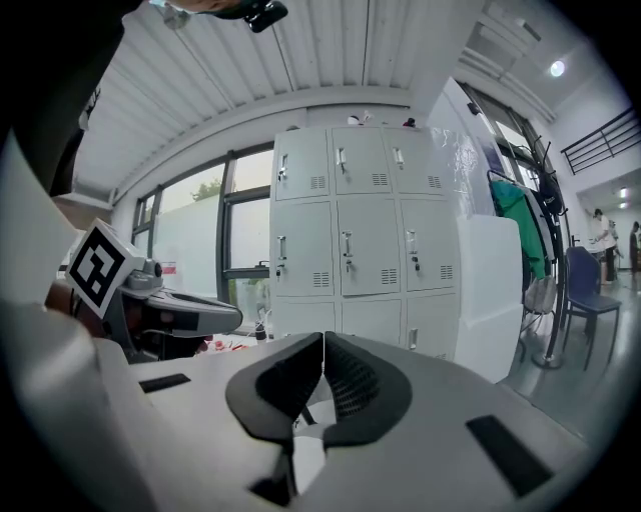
Q1. camera to the spot at (343, 121) distance pls
I need it in inches.
A1. 45.1 inches

Q2. Does the camera see the spot at (225, 175) at a greater distance than the spot at (281, 134)?
A2. yes

Q3. At what distance from the camera does the spot at (294, 201) appear? I need it in inches.
A3. 26.9 inches

Q4. Is the spot at (329, 168) nearer the camera than the spot at (261, 164) is?
A4. yes

Q5. Less than 33 inches between the lens and the spot at (223, 267)?
A5. no

Q6. distance from the spot at (343, 121) to the spot at (329, 168)? I need it in inches.
A6. 38.9 inches

